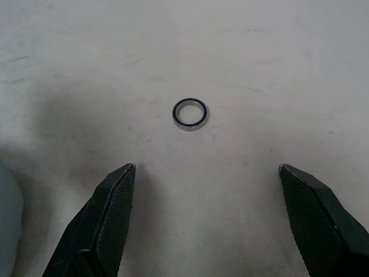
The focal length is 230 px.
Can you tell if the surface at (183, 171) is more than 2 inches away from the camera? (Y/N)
Y.
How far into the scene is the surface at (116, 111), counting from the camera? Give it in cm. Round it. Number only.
13
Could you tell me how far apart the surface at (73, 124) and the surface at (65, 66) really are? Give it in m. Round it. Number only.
0.05
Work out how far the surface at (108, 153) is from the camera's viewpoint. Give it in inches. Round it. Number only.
5
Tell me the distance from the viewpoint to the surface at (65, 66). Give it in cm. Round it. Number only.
15
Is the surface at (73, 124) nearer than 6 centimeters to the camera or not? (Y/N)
N.
